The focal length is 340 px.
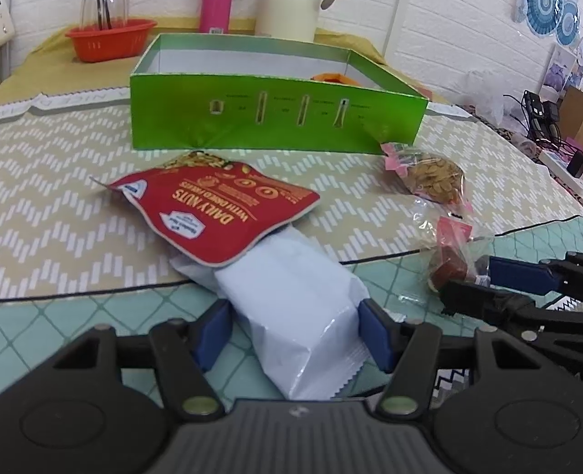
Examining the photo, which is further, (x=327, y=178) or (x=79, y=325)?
(x=327, y=178)

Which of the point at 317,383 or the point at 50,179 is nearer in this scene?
the point at 317,383

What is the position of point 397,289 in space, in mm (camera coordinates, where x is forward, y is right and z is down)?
(201, 65, 32)

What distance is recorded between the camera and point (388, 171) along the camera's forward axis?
31.0 centimetres

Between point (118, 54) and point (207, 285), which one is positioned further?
point (118, 54)

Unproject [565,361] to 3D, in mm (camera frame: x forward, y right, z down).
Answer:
(88, 100, 47)

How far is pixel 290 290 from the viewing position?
150 millimetres

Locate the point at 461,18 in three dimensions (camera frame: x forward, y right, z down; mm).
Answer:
(778, 515, -664)

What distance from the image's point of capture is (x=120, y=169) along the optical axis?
0.243m

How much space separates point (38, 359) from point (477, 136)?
0.589m

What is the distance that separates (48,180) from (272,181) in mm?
183

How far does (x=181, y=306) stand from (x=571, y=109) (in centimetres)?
169.4

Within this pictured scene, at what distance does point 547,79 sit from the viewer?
1.036 m

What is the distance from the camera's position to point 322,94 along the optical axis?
27.2 centimetres

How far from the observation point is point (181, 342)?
8.7cm

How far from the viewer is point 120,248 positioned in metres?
0.186

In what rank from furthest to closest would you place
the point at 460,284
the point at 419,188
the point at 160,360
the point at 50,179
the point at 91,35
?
the point at 91,35 → the point at 419,188 → the point at 50,179 → the point at 460,284 → the point at 160,360

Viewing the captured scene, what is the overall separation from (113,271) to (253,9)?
712 mm

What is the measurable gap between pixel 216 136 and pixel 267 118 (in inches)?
1.83

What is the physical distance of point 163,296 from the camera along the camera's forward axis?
0.168 m

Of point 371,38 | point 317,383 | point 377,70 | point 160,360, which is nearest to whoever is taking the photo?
point 160,360

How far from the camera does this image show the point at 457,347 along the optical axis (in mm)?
93

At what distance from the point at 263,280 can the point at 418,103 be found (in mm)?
249
